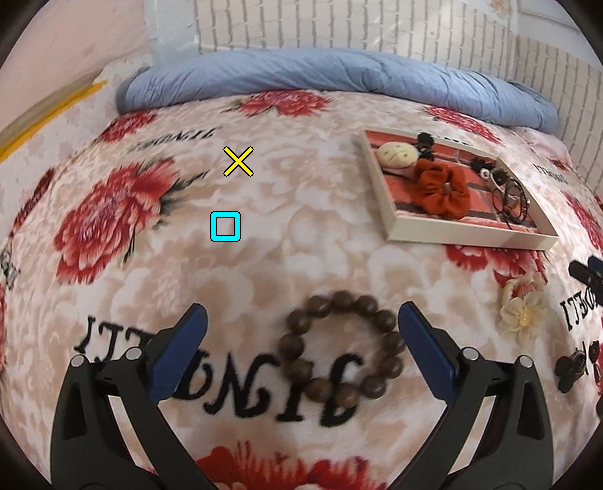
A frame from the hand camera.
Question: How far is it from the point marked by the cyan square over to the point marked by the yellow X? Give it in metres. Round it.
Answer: about 0.14 m

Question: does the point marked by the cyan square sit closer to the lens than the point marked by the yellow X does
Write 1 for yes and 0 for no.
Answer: 1

